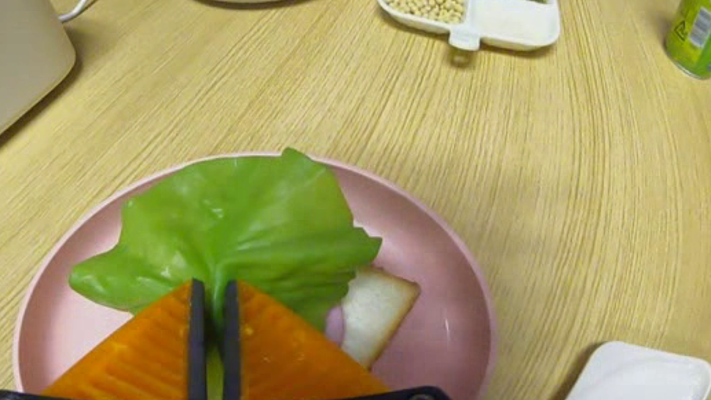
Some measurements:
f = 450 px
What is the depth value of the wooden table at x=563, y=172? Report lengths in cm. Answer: 25.7 cm.
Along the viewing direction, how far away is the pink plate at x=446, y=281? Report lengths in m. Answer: 0.191 m.
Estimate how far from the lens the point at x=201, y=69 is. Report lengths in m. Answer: 0.300 m.
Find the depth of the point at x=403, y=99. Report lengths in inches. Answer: 11.3 in.
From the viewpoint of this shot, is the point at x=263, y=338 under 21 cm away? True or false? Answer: True.
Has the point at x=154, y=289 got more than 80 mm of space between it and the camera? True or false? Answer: True.
